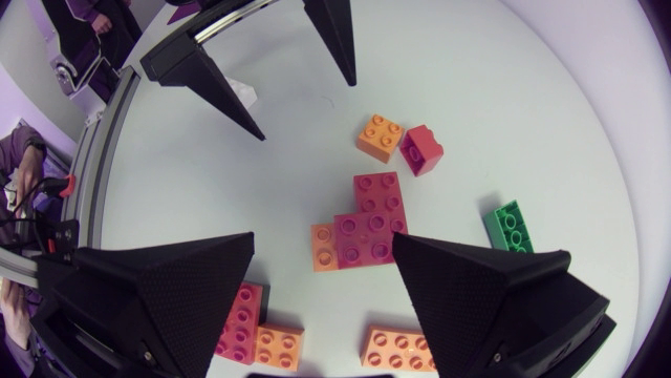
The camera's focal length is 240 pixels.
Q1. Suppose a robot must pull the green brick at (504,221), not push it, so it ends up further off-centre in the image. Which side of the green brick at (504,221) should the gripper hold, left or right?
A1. right

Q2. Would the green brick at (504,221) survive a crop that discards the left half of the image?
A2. yes

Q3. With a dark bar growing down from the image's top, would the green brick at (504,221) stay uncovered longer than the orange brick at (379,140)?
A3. yes

